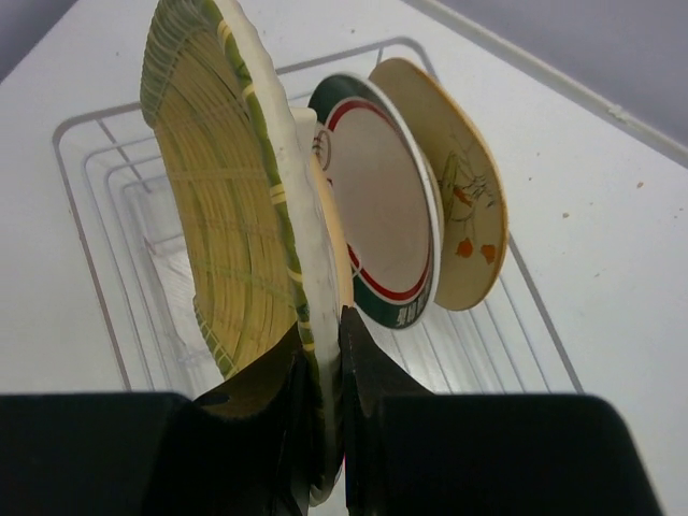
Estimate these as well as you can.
* **depth at the rack at <102, 215>:** 16 inches.
* **the spot at <471, 79> camera distance:** 20 inches.
* **the spot at <539, 306> minus the spot at <471, 280> depth:** 6 inches.
* **Euclidean distance the rack at <102, 215> to the spot at <487, 53>:** 19 inches.
* **the spot at <552, 53> → the spot at <286, 200> length:** 22 inches.
* **the spot at <26, 97> range from camera:** 16 inches.
